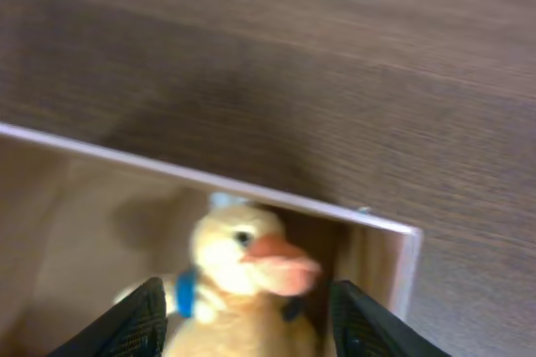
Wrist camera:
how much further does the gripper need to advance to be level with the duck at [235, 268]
4.6 centimeters
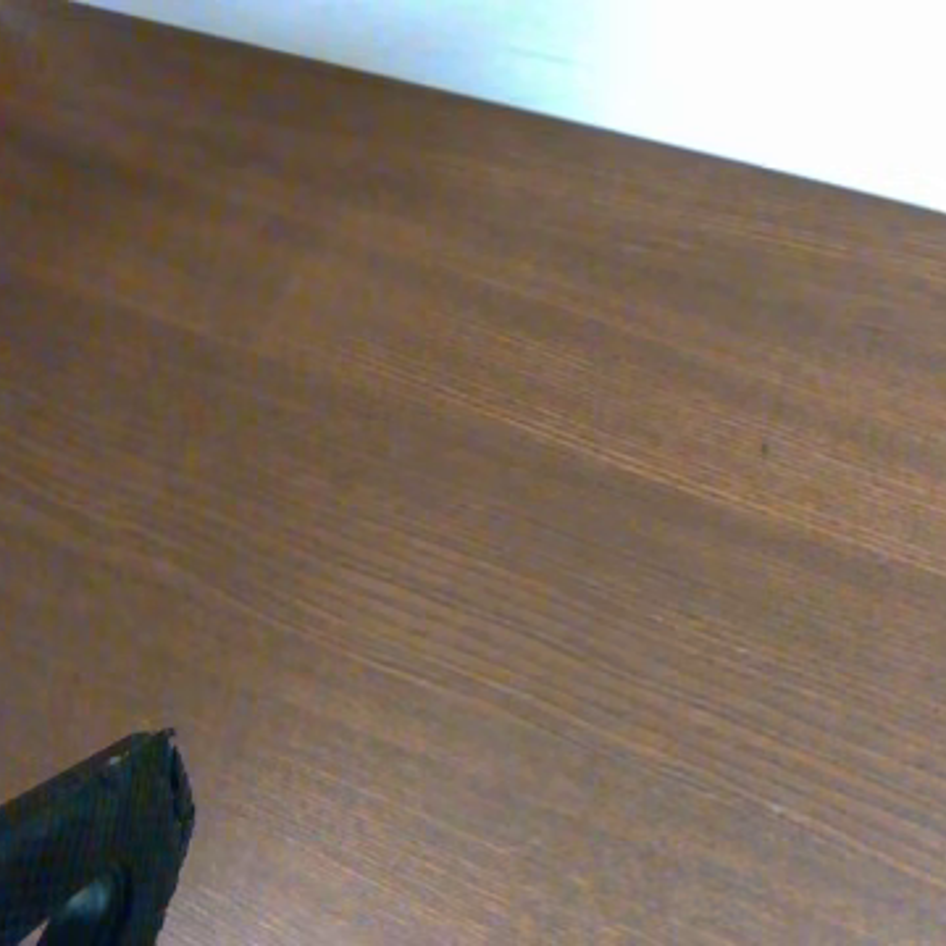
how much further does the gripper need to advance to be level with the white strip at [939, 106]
26.7 centimeters
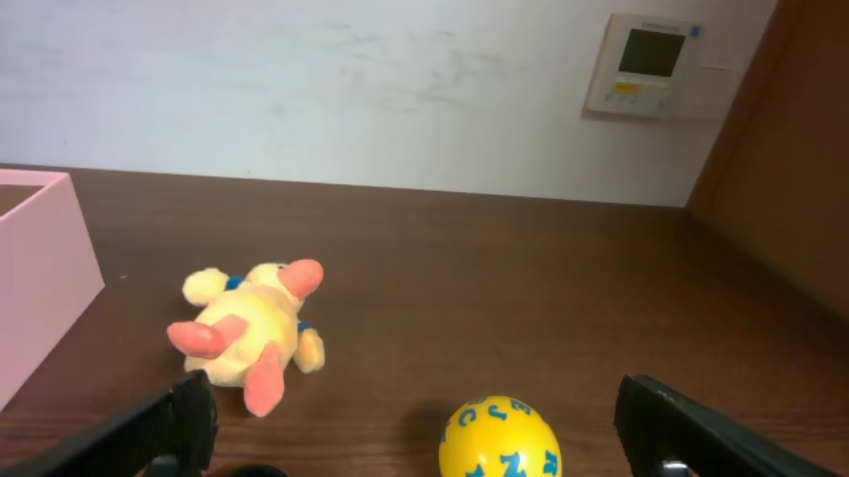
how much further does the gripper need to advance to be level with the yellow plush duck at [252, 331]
14.6 centimeters
